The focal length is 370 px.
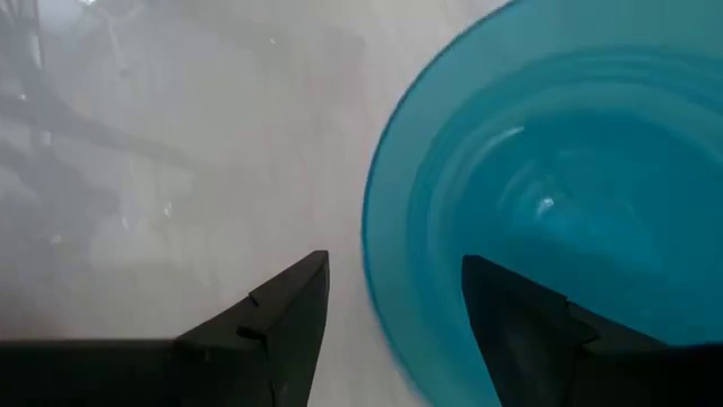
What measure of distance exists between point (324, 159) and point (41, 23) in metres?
0.28

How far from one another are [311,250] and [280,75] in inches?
3.91

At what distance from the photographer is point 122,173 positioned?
0.735ft

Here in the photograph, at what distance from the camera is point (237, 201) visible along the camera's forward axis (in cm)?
19.2

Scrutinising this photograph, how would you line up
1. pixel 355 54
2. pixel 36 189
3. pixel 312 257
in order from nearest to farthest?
pixel 312 257
pixel 355 54
pixel 36 189

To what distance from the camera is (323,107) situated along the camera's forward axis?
188 mm

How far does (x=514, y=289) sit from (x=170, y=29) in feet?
0.85

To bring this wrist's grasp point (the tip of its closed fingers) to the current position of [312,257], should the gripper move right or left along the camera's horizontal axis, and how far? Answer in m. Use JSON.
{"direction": "left", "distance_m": 0.024}

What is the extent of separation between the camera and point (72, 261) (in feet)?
0.73

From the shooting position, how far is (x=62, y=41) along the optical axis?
0.27 meters

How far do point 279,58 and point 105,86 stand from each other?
135mm

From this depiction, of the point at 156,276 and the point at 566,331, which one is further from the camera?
the point at 156,276

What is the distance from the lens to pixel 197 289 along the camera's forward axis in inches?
7.41

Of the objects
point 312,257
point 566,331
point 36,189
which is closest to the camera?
point 566,331

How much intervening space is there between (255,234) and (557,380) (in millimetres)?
151

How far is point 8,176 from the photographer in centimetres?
26.0

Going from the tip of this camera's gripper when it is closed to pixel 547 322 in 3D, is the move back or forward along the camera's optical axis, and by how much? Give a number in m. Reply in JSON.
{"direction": "back", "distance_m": 0.045}

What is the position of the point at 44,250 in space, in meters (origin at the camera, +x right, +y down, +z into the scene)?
(-0.205, 0.029, 0.233)

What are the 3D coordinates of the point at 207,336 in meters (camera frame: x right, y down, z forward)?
(-0.026, 0.022, 0.061)

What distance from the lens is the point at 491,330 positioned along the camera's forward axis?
8.5 cm

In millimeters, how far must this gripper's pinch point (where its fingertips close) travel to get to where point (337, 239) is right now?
64

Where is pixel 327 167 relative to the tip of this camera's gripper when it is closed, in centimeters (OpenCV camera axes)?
(-2.8, -3.7, 7.0)

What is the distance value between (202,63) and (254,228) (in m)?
0.11

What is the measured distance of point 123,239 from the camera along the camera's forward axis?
212mm

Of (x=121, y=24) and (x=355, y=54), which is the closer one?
(x=355, y=54)

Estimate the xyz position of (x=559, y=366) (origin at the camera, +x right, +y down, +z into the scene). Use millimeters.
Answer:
(33, 27, 60)
